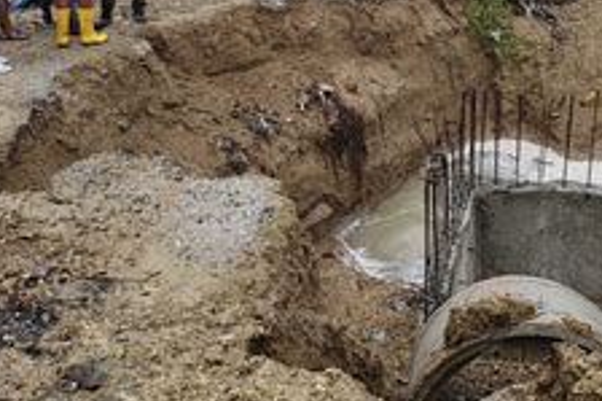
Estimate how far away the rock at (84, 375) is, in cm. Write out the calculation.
Endpoints: (62, 375), (108, 375)
Actual size ≈ 20.5 cm
Size in the image = 108 − 62 = 46 px
Focal length ≈ 990 px
Distance = focal length × actual size / size in the image = 990 × 20.5 / 46 = 441.2 cm
